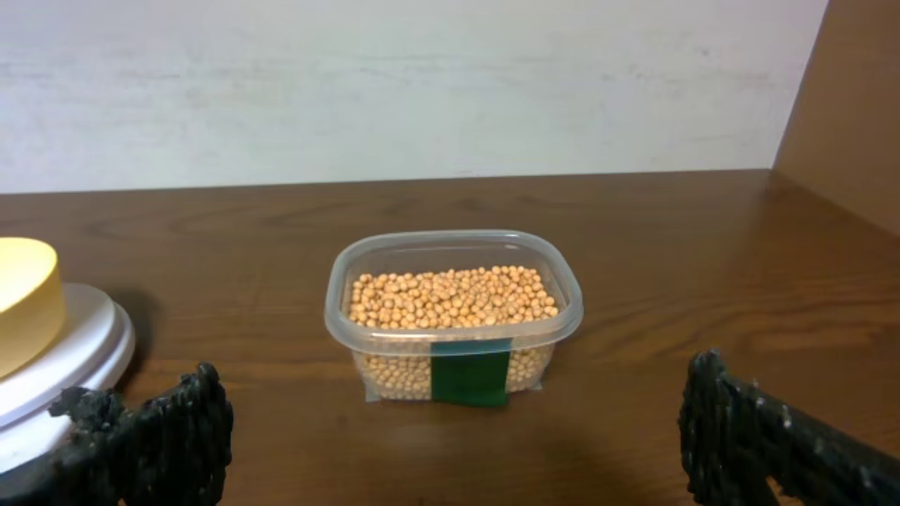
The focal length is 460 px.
Which side of the green label at [467, 374], right or left in the camera view, faces away from the yellow scoop at [33, 307]? Answer: right
If an outpainting tool extended the scene outward past the green label at [467, 374], away from the yellow scoop at [33, 307], which border would grow, right or left? Answer: right
